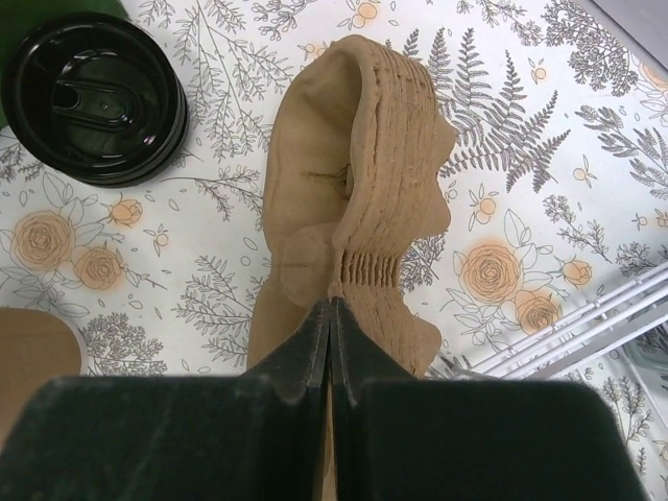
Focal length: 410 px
### With respect to the gripper, is the black lid seen at [94, 98] located on the left or on the right?
Left

### Estimate how much forward motion is left before the fingertips draw even with the black lid seen at [94, 98].
5.5 inches

